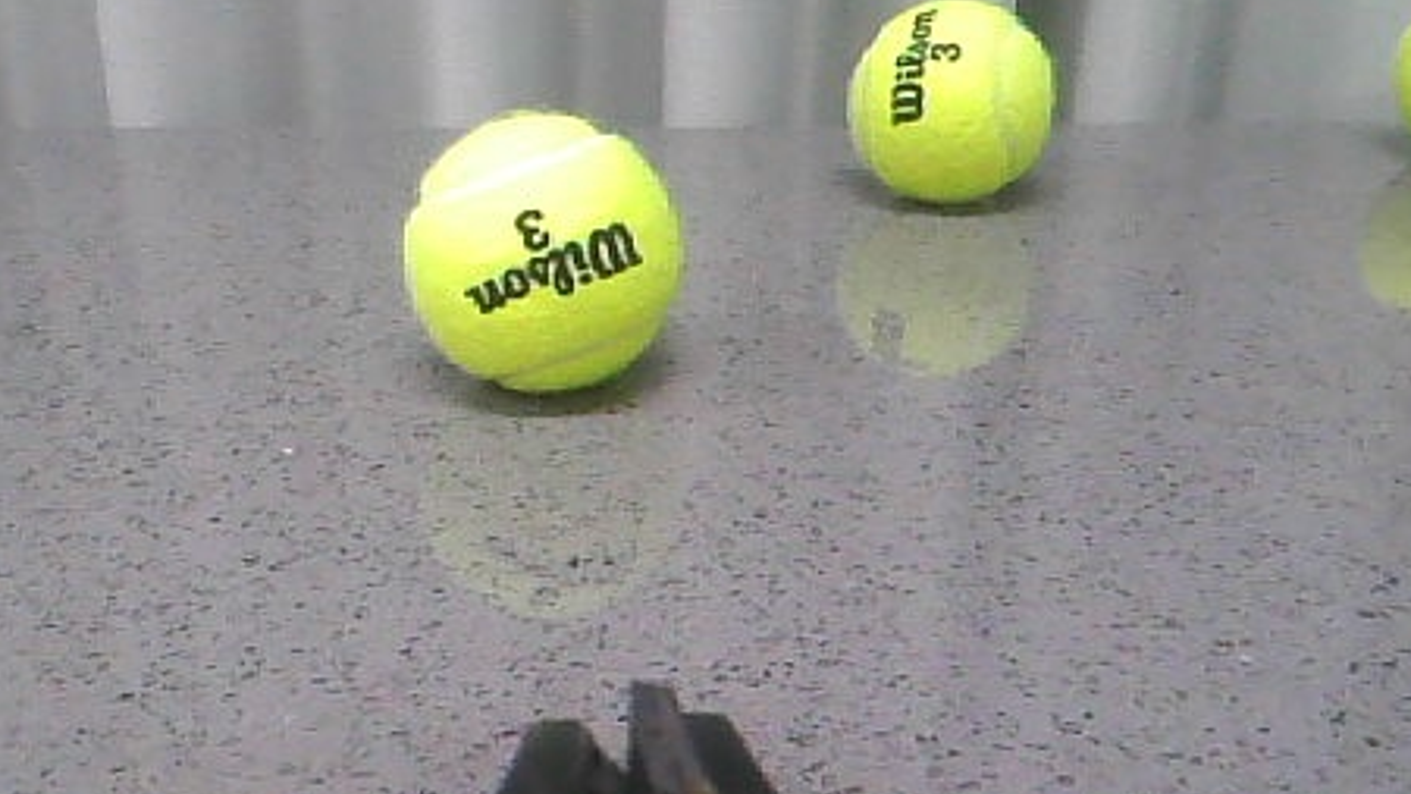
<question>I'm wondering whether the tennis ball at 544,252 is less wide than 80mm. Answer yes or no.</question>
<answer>yes</answer>
